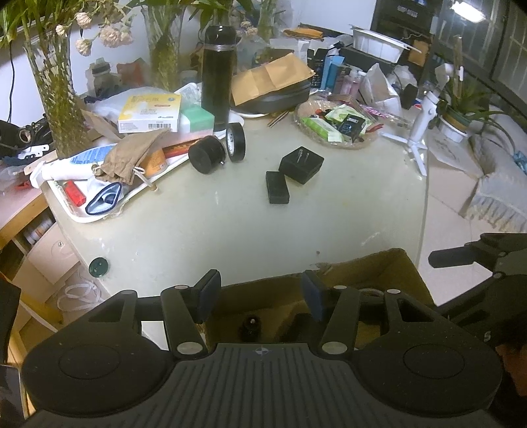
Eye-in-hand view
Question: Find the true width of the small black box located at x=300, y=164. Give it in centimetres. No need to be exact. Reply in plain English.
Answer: From the image, the width of the small black box located at x=300, y=164 is estimated at 6 centimetres.

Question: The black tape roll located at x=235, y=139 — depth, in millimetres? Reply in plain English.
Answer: The depth of the black tape roll located at x=235, y=139 is 406 millimetres.

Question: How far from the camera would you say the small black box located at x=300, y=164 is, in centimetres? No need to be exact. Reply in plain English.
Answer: The camera sees the small black box located at x=300, y=164 at a depth of 41 centimetres.

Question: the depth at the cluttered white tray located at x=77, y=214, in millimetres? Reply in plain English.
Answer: The cluttered white tray located at x=77, y=214 appears at a camera distance of 303 millimetres.

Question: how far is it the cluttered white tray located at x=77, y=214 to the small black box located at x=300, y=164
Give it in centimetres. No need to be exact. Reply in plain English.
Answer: The segment joining the cluttered white tray located at x=77, y=214 and the small black box located at x=300, y=164 has a length of 38 centimetres.

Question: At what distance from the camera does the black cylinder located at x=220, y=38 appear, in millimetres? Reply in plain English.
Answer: From the viewpoint of this photo, the black cylinder located at x=220, y=38 is 365 millimetres away.

